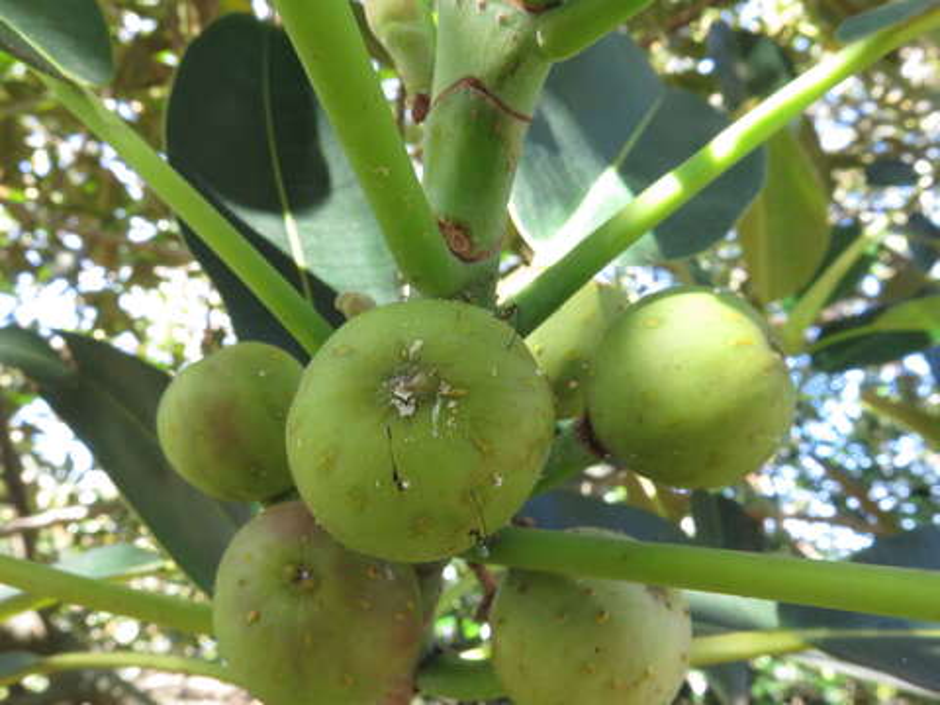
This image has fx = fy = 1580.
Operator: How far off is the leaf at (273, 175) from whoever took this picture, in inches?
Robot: about 8.3 inches
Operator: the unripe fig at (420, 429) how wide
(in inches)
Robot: about 0.9 inches
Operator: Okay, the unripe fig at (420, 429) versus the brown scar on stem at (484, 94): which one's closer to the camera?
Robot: the unripe fig
